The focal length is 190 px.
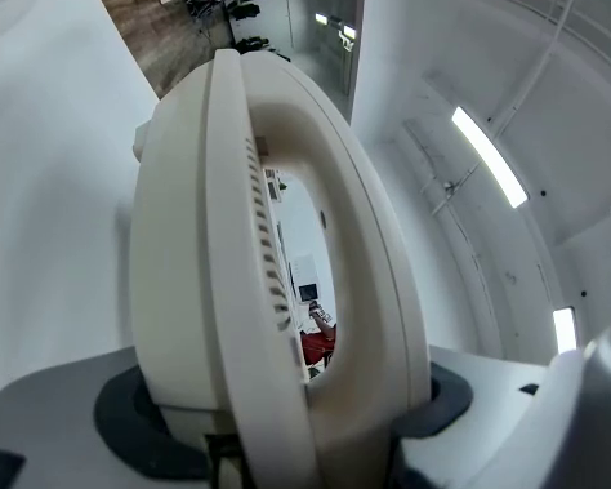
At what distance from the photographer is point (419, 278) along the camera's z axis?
2.350m

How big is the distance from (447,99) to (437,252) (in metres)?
2.042

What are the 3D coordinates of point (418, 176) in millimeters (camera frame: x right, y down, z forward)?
(1813, -1084, 2799)

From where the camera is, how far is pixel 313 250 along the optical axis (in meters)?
2.613

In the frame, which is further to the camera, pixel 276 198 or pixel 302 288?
pixel 276 198

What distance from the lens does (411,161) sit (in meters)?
2.864

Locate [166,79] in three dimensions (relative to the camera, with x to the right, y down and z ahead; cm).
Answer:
(-117.1, -143.8, 112.0)

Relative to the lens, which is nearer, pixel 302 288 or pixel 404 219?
pixel 302 288

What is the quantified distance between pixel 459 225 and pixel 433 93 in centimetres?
185.5

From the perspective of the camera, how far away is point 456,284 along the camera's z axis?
2.268 m

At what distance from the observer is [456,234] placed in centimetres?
224.8

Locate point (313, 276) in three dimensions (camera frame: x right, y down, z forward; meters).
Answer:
(0.075, 0.284, 1.692)

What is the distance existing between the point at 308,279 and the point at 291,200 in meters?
1.579

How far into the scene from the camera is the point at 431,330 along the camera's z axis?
2127 millimetres

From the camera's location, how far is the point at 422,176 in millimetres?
2702

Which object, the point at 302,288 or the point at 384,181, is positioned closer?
the point at 302,288

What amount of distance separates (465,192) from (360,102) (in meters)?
1.943

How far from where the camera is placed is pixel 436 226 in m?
2.553

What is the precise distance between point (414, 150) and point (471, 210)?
1.288 meters

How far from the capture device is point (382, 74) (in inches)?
81.54

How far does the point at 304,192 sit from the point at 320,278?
52.50 inches
